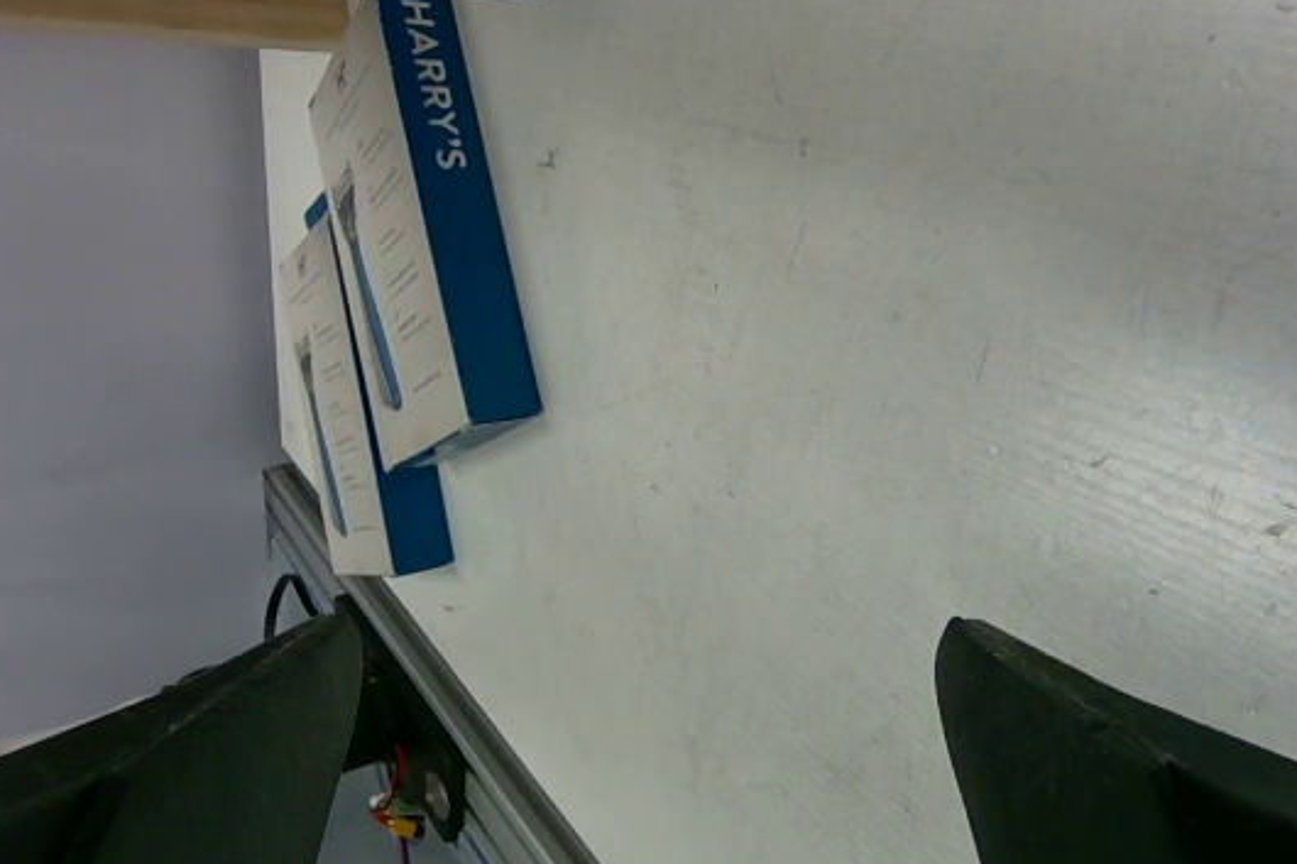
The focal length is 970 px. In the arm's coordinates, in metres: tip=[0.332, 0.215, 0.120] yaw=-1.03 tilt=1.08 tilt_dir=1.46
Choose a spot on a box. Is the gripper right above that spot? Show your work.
Box: pixel (395, 121)
Spot straight below the gripper: (1071, 496)
Offset right in the picture: about -0.293 m
Offset up in the picture: about 0.092 m
Picture right, in the arm's axes = (cos(yaw), sin(yaw)) = (cos(-1.03), sin(-1.03)) = (0.515, -0.857)
Picture up, in the arm's axes = (-sin(yaw), cos(yaw)) = (0.857, 0.515)
Move = offset right * picture right + offset up * picture up = -0.293 * (0.515, -0.857) + 0.092 * (0.857, 0.515) = (-0.072, 0.298) m
Target = tip + move = (0.332, 0.215) + (-0.072, 0.298) = (0.260, 0.513) m
Distance to move = sqrt((-0.072)^2 + 0.298^2) = 0.307 m
Lined up (within 0.02 m)? 0.307 >= 0.02, so no
